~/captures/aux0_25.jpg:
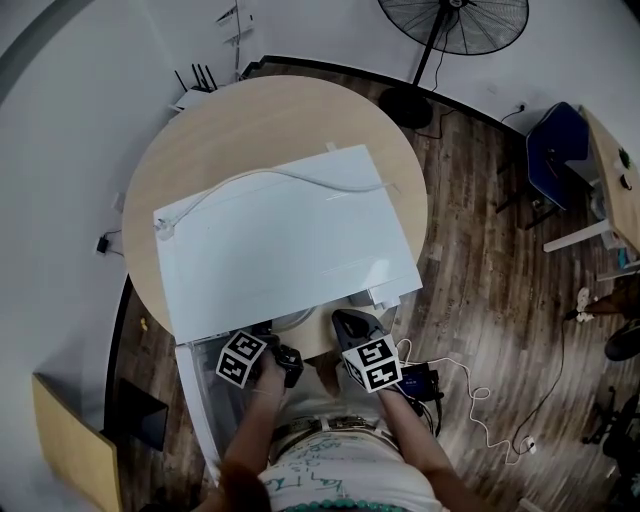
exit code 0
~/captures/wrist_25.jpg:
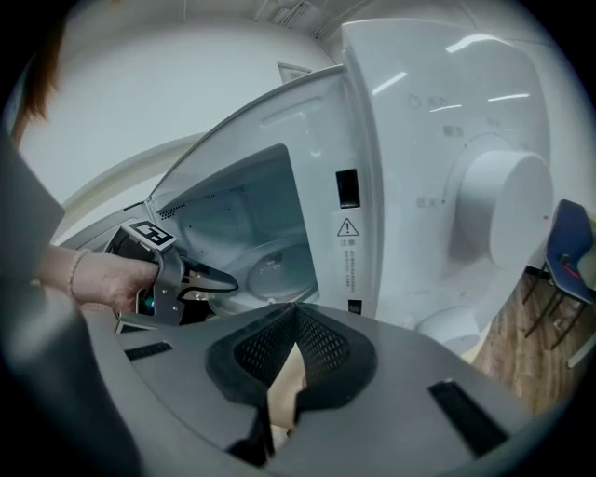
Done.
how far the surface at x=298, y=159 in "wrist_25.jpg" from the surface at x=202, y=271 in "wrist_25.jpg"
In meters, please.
Roughly 0.228 m in a straight line.

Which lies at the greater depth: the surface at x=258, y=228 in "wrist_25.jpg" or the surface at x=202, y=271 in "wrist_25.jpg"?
The surface at x=258, y=228 in "wrist_25.jpg" is further.

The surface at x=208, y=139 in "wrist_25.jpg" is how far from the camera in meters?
0.092 m, roughly.

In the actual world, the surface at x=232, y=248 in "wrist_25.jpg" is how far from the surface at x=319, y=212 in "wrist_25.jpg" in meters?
Somewhere around 0.355 m.

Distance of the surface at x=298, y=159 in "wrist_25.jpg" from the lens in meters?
That's 0.079 m.

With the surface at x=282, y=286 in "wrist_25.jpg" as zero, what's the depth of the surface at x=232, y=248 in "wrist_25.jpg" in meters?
About 0.155 m.

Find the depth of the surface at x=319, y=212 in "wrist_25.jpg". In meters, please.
Around 0.089 m.

